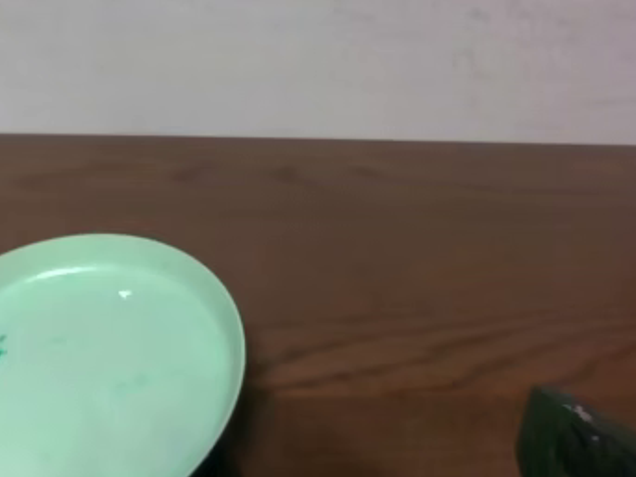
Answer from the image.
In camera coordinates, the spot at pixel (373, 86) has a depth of 0.59 metres.
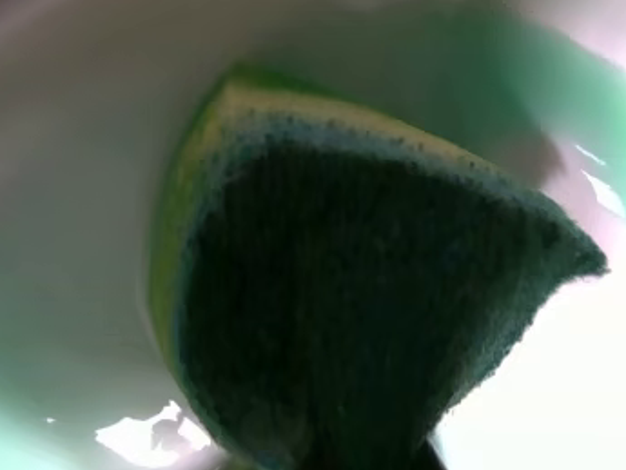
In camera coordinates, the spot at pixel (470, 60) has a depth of 0.09 metres.
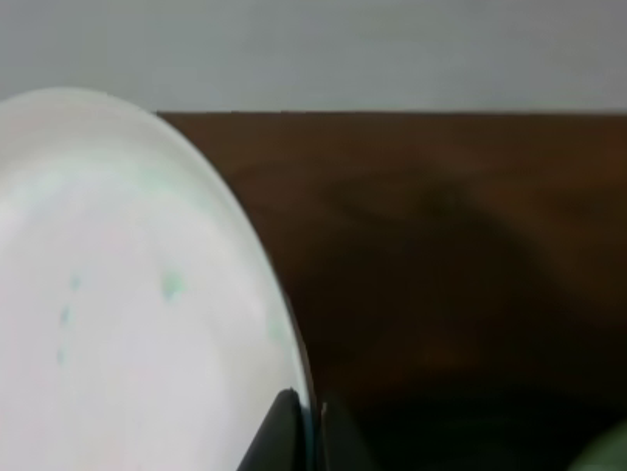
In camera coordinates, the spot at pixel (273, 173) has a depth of 0.49 metres.
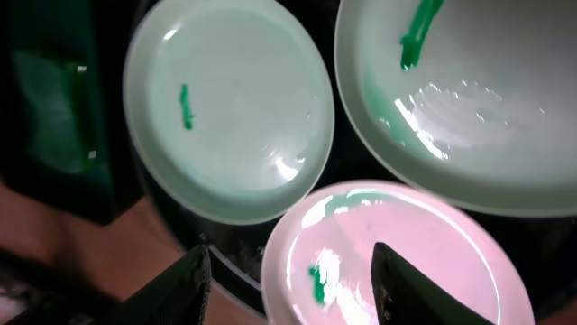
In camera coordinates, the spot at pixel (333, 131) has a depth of 0.20 metres.
